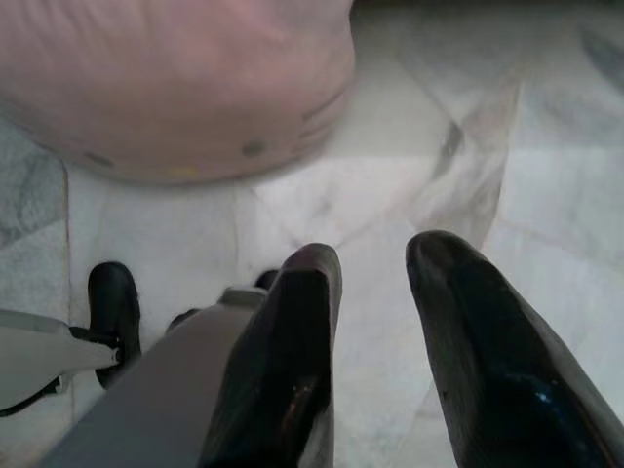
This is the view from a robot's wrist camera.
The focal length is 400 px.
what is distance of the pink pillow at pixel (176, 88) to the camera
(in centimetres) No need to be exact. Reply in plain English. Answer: About 35 centimeters from the camera.
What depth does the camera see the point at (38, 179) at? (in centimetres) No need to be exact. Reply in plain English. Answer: Around 61 centimeters.
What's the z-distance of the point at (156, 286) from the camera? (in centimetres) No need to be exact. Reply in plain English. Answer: The point at (156, 286) sits about 62 centimeters away.
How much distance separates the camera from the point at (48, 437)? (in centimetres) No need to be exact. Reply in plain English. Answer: Roughly 62 centimeters from the viewpoint.
